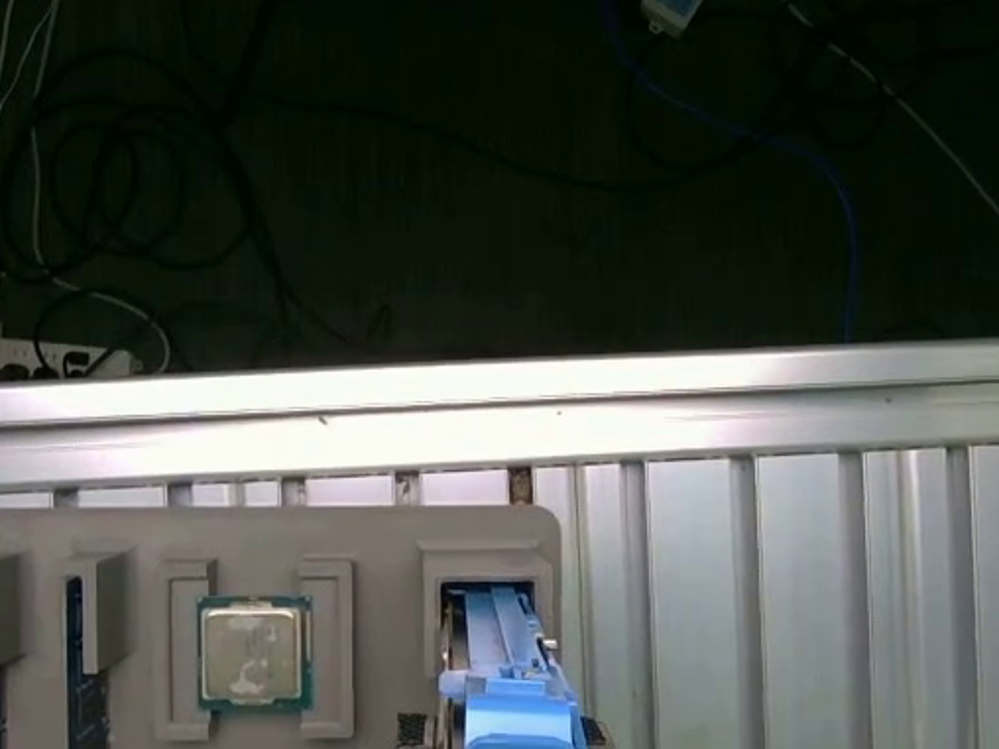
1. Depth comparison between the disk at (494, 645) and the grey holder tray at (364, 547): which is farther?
The more distant is the grey holder tray.
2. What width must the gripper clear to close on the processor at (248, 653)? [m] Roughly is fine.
roughly 0.04 meters
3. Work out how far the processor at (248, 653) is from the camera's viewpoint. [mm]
Approximately 254 millimeters.
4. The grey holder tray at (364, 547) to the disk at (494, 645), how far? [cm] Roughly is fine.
Roughly 10 centimeters in a straight line.
